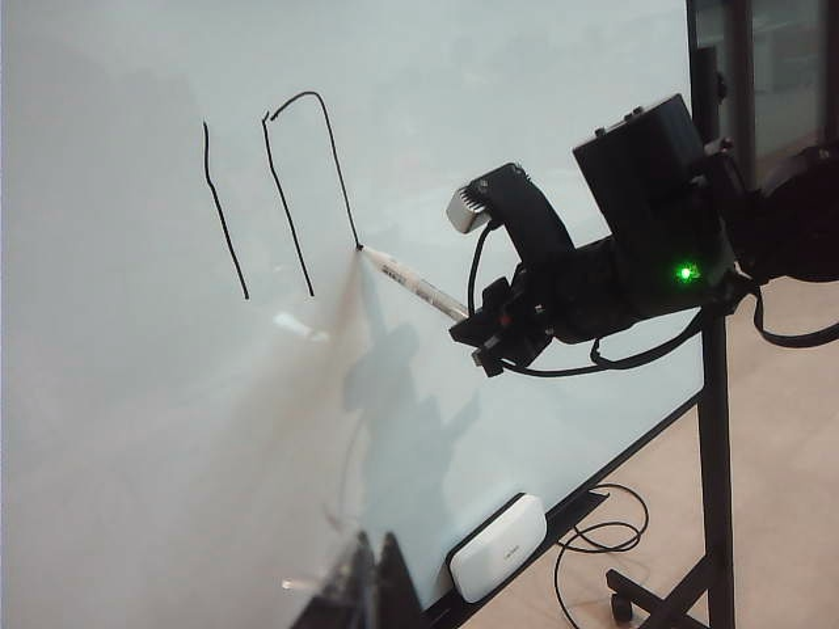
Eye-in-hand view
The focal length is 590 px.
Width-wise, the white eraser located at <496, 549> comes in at 6.4 centimeters.
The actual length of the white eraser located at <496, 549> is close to 13.1 centimeters.
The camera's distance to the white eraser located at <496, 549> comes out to 63.6 centimeters.
